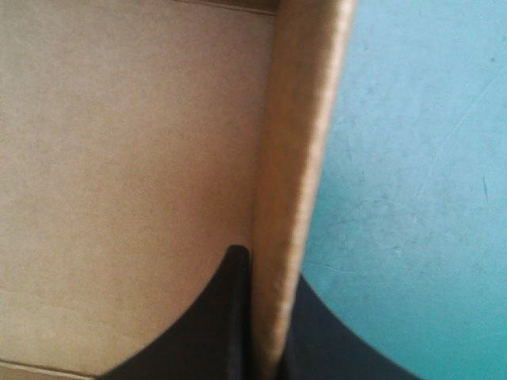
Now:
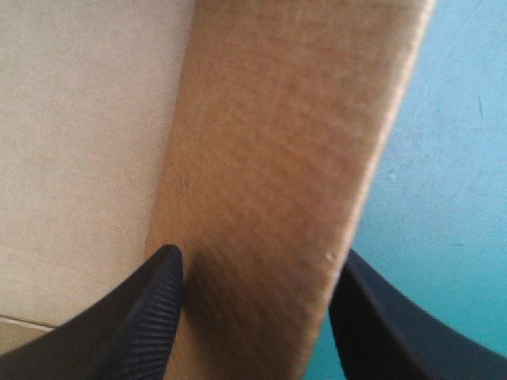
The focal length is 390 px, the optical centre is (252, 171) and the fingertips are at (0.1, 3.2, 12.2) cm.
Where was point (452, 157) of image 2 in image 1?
[458, 235]
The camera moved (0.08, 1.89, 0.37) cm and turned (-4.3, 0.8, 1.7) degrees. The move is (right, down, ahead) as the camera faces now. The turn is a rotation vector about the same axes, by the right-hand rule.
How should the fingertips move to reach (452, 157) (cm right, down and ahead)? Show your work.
In image 1: (458, 235)
Lens distortion: small
Corrected for the turn = (458, 235) rotated by (4.3, -0.8, -1.7) degrees = (451, 199)
Shift in y = 199 - 157 = 42 px
Pixels from centre = 199 - 171 = 28 px
Depth = (focal length · move down - pixels from centre · move ahead) / shift = (390 · 1.89 - 28 · 0.37) / 42 = (737.1 - 10.36) / 42 = 726.74 / 42 = 17.3 cm
Right of the camera = (x - centre x) · depth / focal length = (452 - 252) · 17.3 / 390 = 8.9 cm
Down from the camera = (y - centre y) · depth / focal length = (157 - 171) · 17.3 / 390 = -0.6 cm
Offset = (right, down, depth) - fingertips = (8.9, -0.6, 17.3) - (0.1, 3.2, 12.2) = (8.8, -3.8, 5.1) cm
Between the fingers? no
